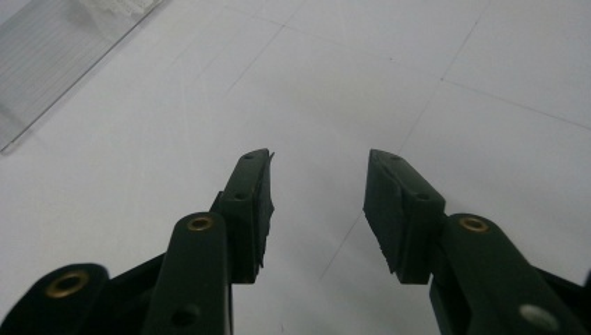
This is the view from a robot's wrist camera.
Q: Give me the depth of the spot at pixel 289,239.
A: About 158 millimeters.
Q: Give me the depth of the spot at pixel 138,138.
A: About 207 millimeters.
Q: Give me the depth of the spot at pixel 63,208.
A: About 195 millimeters.
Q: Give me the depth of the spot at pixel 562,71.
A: About 168 millimeters.
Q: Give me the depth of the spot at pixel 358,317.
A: About 136 millimeters.
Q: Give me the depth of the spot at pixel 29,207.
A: About 200 millimeters.
